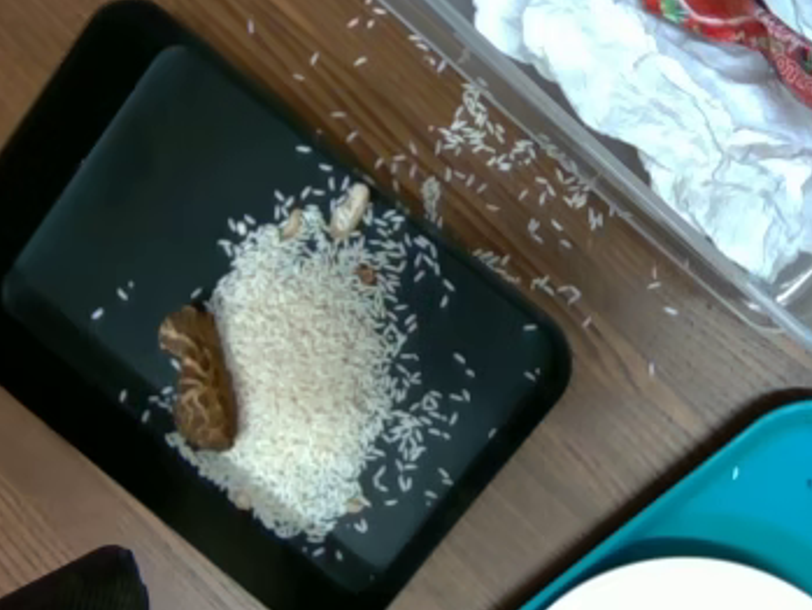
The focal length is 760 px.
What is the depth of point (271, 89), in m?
0.369
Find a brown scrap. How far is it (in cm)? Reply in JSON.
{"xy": [201, 369], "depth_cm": 35.9}
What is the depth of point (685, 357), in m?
0.360
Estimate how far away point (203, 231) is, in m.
0.372
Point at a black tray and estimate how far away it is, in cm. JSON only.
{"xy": [68, 206], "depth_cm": 37.9}
